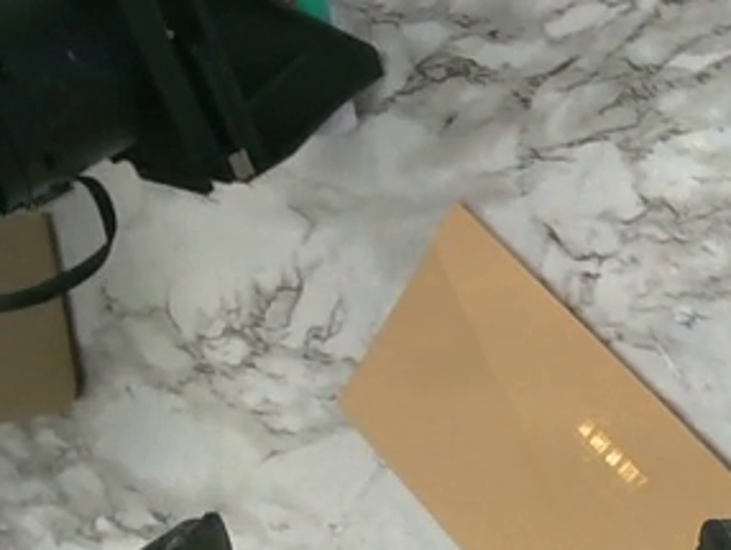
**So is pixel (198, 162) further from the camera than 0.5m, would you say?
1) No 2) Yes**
1)

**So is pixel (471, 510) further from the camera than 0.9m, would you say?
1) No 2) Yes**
1)

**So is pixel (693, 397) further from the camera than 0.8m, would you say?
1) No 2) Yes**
1)

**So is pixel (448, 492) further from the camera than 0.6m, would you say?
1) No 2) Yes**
1)

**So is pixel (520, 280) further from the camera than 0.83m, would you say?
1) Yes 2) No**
2)

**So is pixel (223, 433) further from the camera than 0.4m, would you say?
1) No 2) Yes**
2)

